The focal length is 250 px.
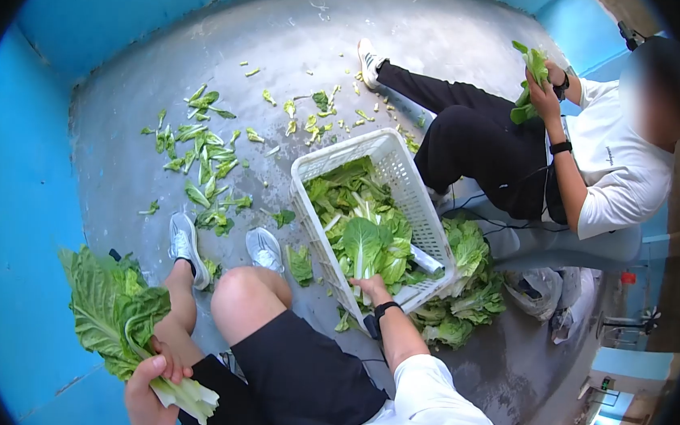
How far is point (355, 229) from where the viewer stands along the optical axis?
81.0cm

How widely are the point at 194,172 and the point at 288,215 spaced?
0.412 m

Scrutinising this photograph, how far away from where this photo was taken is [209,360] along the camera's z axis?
0.396 m

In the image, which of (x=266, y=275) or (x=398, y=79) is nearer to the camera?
(x=266, y=275)

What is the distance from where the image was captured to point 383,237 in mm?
791

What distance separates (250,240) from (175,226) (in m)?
0.284

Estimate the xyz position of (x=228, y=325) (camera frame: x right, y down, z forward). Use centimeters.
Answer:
(-16.8, 17.0, 32.0)

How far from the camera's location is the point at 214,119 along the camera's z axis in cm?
88.5

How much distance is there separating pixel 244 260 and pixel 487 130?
905 millimetres

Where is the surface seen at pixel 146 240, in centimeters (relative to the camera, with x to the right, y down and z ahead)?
(-74.6, 10.4, 73.7)

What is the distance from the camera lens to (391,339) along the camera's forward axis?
438 millimetres

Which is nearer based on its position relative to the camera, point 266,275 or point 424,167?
point 266,275

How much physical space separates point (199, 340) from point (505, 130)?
1274mm

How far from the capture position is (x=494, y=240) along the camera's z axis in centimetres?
121.2

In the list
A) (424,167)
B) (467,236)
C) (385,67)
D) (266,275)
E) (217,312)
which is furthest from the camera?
(385,67)

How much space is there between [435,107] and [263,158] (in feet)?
2.368

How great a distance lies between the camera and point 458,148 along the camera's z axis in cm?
62.9

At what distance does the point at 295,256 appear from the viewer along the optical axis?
887 mm

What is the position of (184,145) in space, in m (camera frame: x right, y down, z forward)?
(-0.625, -0.274, 0.834)

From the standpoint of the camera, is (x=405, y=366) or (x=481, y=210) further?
(x=481, y=210)

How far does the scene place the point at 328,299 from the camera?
0.894 metres

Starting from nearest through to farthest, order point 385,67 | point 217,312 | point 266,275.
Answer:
1. point 217,312
2. point 266,275
3. point 385,67

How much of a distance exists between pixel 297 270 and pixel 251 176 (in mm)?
397
